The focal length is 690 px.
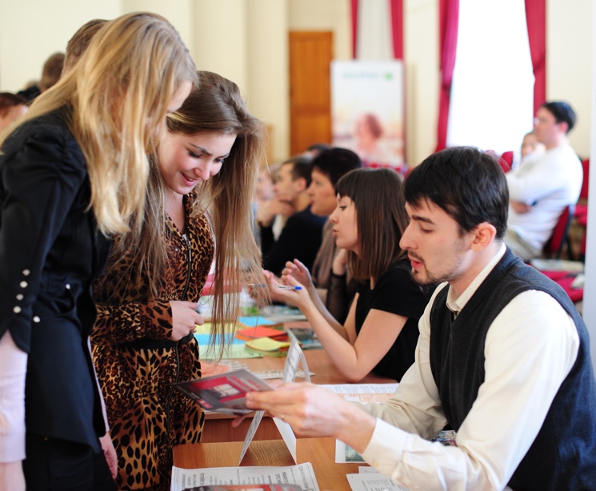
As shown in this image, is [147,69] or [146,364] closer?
[147,69]

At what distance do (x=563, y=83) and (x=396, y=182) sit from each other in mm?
4477

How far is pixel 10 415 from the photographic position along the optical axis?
108 centimetres

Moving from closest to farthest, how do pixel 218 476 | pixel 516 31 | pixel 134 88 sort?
pixel 134 88 → pixel 218 476 → pixel 516 31

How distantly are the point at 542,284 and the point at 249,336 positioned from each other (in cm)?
163

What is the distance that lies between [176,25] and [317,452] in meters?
7.89

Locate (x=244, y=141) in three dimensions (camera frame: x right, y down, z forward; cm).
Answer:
(-15, -29, 190)

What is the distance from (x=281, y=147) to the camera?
31.3 ft

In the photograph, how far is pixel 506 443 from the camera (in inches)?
48.1

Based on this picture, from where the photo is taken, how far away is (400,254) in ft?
7.51

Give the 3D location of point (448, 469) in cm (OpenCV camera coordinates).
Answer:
(27, 40, 122)

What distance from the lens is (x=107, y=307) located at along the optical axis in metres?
1.59

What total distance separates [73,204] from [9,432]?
379 millimetres

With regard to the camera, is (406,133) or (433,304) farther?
(406,133)

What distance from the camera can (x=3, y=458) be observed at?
1.09 meters

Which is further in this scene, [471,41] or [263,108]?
[263,108]

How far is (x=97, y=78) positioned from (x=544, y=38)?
5947 mm

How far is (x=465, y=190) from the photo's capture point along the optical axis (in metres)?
1.40

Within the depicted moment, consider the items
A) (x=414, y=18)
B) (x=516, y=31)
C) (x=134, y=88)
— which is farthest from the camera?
(x=414, y=18)

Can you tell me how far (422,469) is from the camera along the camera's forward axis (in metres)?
1.23

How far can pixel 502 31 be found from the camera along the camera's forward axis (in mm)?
6934

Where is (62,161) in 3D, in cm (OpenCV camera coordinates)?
(-38, -13, 111)

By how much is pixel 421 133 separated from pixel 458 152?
742 centimetres
